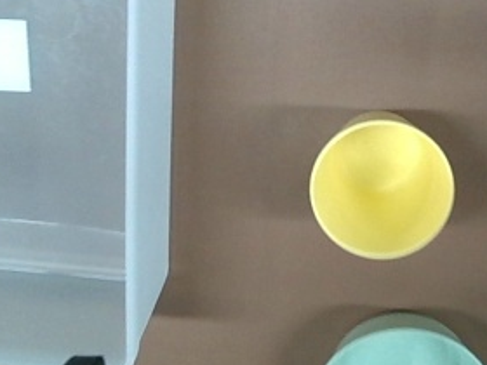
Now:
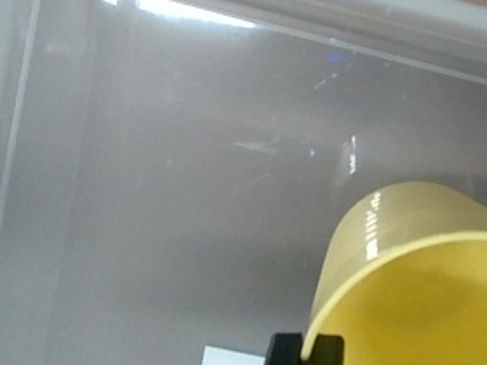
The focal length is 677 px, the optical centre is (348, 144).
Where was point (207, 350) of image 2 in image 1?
out of view
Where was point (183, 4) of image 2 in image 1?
out of view
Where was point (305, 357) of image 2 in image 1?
on the gripper
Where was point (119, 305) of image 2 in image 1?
out of view
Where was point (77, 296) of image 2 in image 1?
out of view
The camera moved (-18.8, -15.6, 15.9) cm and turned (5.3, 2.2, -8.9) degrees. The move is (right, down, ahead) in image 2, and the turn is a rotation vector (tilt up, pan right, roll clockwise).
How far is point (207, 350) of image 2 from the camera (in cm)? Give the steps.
In image 1: out of view, so can't triangulate
Depth ≈ 26.3 cm
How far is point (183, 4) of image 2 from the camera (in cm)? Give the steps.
In image 1: out of view, so can't triangulate
Depth ≈ 24.3 cm
